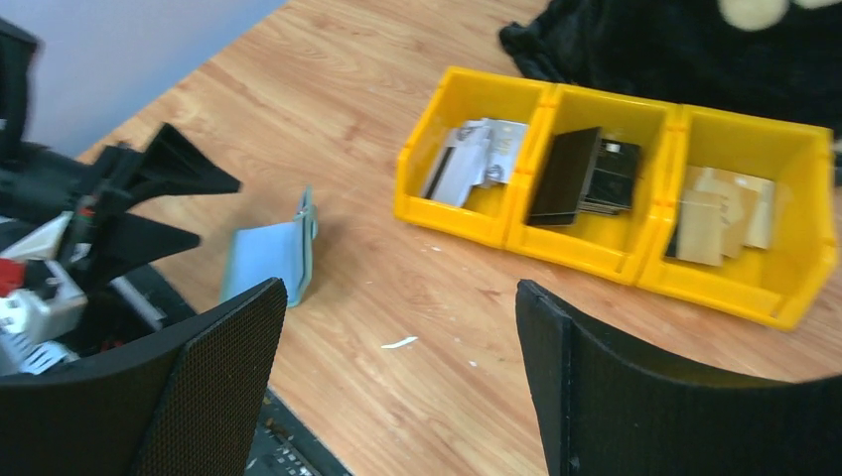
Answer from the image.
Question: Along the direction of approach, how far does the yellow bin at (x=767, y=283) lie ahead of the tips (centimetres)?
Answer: Approx. 12.9 cm.

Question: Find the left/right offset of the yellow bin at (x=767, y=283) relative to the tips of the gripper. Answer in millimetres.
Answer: 313 mm right.

